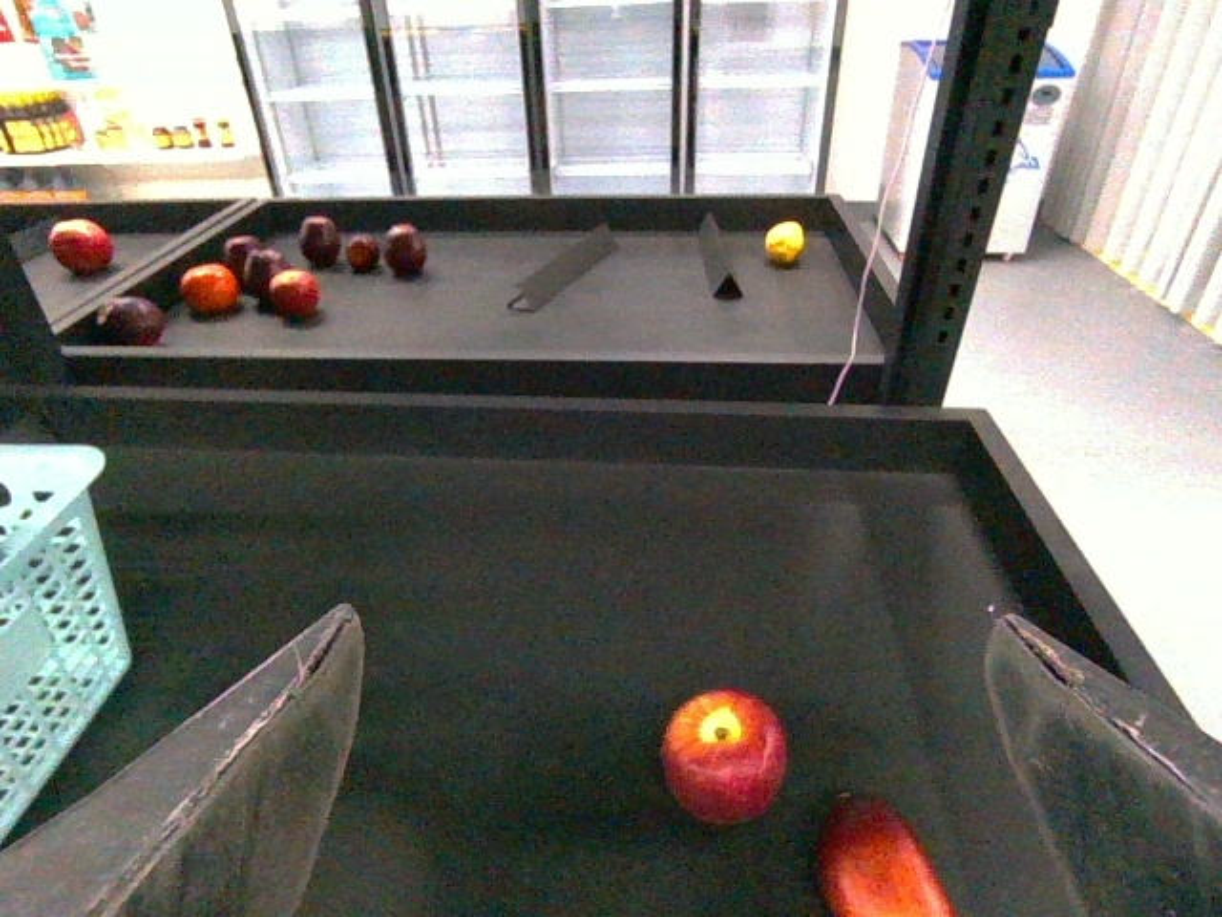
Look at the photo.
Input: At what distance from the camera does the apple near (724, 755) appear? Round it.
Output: 48 centimetres
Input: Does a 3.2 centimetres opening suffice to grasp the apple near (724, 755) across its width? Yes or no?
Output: no
